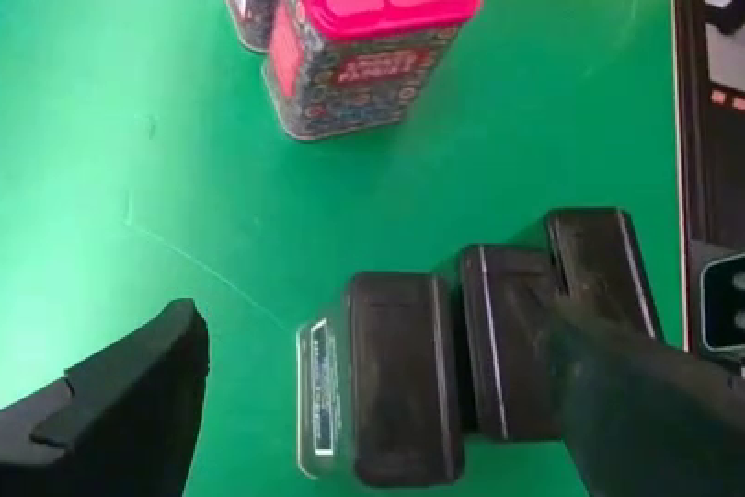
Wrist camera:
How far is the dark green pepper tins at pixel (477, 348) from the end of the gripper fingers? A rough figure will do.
7 centimeters
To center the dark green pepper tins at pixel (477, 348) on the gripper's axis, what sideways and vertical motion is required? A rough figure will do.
right: 4 centimeters and down: 4 centimeters
